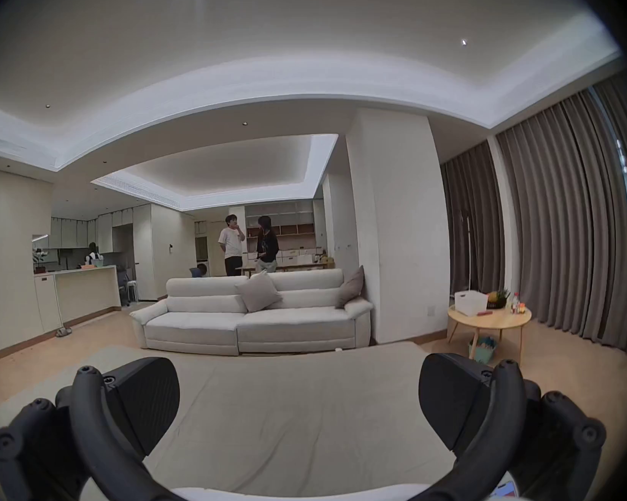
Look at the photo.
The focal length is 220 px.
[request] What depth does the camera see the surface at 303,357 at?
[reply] Roughly 3.4 feet
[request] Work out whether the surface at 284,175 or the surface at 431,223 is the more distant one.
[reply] The surface at 284,175
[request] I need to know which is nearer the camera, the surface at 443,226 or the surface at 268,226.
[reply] The surface at 443,226
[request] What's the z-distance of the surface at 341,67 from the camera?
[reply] Roughly 5.4 feet
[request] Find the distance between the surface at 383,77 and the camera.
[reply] Roughly 5.6 feet
